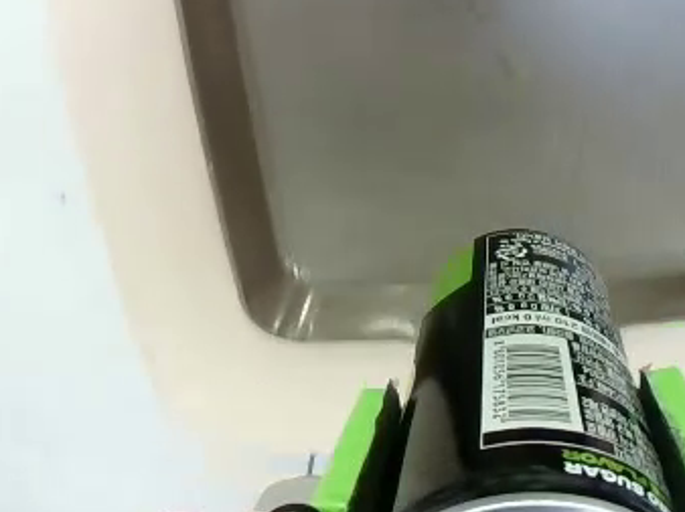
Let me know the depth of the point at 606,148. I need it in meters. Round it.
0.34 m
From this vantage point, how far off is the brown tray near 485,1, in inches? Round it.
13 in
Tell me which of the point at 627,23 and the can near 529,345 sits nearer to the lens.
The can near 529,345
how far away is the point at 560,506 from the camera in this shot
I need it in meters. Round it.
0.09 m
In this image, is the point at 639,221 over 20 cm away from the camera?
Yes
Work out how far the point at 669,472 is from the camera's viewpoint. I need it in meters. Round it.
0.11 m
